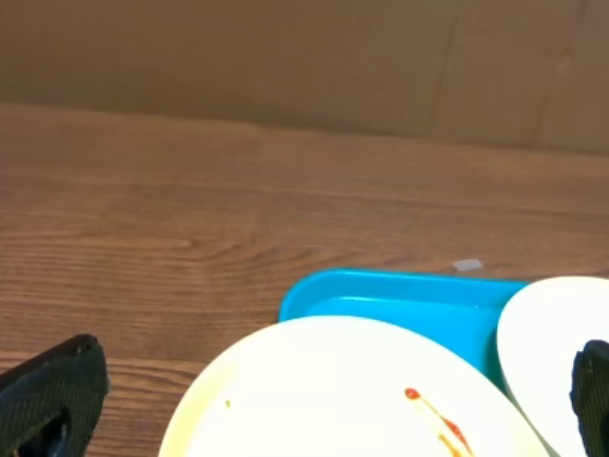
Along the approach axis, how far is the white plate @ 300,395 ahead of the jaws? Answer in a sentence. Measured along the approach axis, the fingertips are short of the white plate @ 300,395 by 11.9 centimeters.
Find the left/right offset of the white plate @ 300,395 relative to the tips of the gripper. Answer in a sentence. In the left-right direction, the white plate @ 300,395 is displaced from the claw by 2.2 centimeters left.
